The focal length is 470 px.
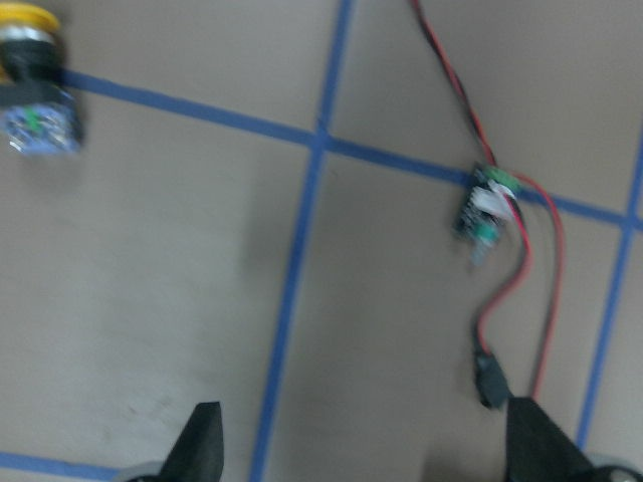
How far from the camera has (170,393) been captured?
307mm

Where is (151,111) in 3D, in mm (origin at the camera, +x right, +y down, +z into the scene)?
(-109, -82, 293)

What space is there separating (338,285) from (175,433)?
0.146m

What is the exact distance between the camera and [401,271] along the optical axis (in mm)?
325

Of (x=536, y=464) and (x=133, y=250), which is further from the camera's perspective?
(x=133, y=250)

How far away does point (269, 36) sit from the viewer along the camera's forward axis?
0.301m

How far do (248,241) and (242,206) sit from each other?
23mm

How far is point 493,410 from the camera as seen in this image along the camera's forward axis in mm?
343

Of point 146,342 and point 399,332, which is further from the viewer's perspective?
point 399,332

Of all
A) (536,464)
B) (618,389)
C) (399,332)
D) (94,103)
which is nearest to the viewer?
(536,464)

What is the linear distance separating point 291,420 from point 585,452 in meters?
0.231

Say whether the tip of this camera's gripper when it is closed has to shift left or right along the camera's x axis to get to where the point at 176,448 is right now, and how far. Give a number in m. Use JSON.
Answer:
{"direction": "left", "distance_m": 0.050}

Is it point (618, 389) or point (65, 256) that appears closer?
point (65, 256)

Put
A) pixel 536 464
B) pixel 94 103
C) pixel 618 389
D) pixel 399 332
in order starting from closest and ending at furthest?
pixel 536 464 → pixel 94 103 → pixel 399 332 → pixel 618 389

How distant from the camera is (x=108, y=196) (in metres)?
0.292

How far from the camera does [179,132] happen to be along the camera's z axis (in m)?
0.296

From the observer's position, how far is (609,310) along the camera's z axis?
353 millimetres

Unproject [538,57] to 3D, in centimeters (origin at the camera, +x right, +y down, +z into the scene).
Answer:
(15.2, -13.2, 33.0)

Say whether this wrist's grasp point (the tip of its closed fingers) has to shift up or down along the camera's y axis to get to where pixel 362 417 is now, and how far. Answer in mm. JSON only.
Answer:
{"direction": "down", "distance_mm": 65}

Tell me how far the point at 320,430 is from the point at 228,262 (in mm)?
133

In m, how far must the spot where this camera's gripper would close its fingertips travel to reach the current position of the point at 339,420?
0.178

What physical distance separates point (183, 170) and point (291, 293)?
107 millimetres

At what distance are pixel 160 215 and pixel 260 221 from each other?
0.209ft

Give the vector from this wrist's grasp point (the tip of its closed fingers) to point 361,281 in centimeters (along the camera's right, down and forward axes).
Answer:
(1.3, -3.1, 16.1)

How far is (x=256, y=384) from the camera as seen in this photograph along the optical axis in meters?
0.315

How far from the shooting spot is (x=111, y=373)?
0.300 m

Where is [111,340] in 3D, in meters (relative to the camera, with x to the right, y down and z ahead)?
(-0.137, 0.063, 0.299)
